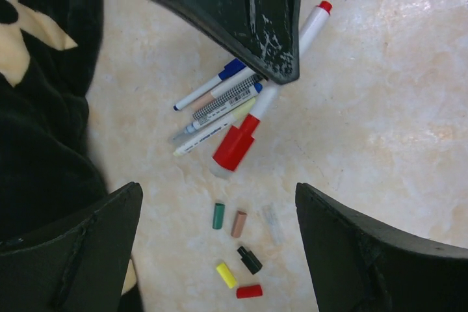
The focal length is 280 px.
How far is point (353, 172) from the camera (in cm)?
28.6
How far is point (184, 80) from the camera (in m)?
0.353
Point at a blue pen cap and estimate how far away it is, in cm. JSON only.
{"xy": [225, 75], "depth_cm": 32.2}
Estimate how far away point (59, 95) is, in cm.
36.7
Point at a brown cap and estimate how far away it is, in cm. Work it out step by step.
Location: (240, 214)
Edges: (234, 237), (242, 211)
Span in the image = sqrt((242 - 234)^2 + (237 - 211)^2) = 27 px
Physical span: about 3.3 cm
Distance from the camera = focal length * physical span / span in the image = 280 * 3.3 / 27 = 34.2 cm
